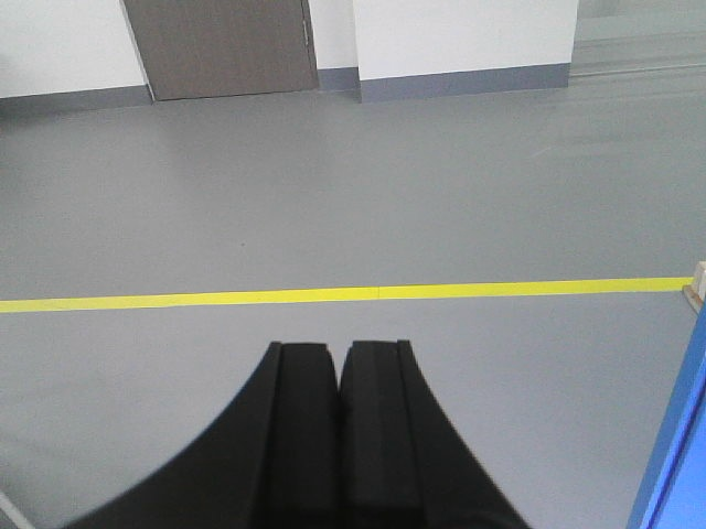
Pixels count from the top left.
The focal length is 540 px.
please estimate depth for pixel (485,434) about 110 cm
Camera distance of pixel (407,255)? about 161 cm
Can you tell if pixel (169,135) is more than 100 cm away from the camera? yep
Depth reading at pixel (654,343)? about 124 cm
Depth of pixel (260,186) from the viewer? about 208 cm
So is pixel (57,200) further from the camera than 95 cm, would you say? yep
Pixel (260,186) from pixel (485,434), distance? about 129 cm
